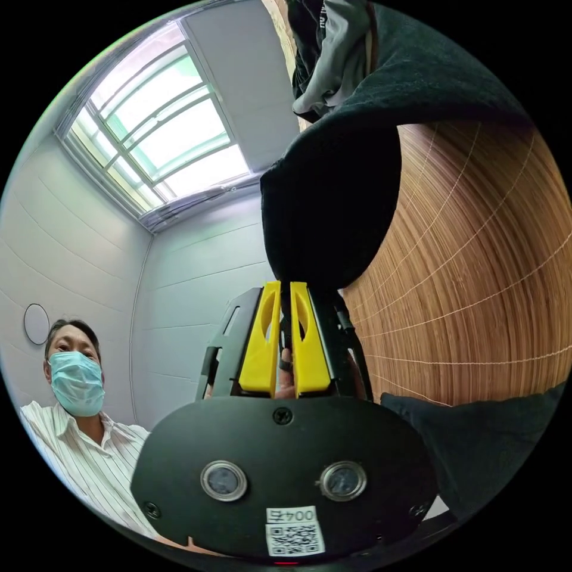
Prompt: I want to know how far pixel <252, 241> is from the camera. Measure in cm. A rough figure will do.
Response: 179 cm.

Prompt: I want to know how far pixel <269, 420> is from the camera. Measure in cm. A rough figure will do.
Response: 4 cm.

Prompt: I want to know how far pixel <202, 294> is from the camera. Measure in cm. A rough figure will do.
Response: 170 cm.

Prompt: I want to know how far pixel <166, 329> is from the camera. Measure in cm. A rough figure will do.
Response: 165 cm.

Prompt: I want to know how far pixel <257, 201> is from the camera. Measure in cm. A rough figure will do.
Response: 198 cm.

